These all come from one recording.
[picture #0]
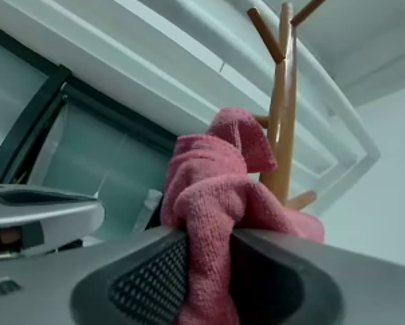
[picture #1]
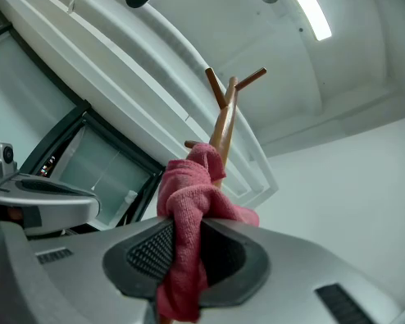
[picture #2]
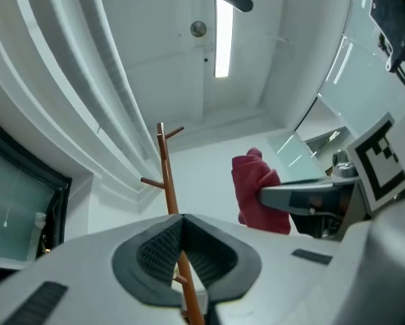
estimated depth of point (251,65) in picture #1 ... 1.361 m
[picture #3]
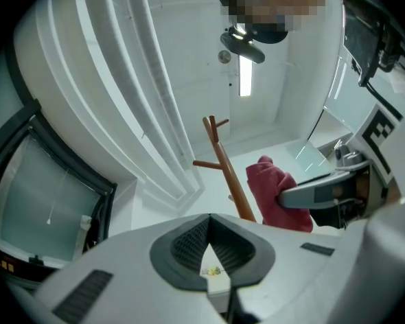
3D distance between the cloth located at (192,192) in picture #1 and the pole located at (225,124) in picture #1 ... 0.140 m
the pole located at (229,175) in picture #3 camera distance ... 0.262 m
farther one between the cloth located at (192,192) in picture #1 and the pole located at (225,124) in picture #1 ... the pole
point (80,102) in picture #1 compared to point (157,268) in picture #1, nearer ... point (157,268) in picture #1
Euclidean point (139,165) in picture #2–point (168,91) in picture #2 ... 1.332 m
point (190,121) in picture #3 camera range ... 2.060 m
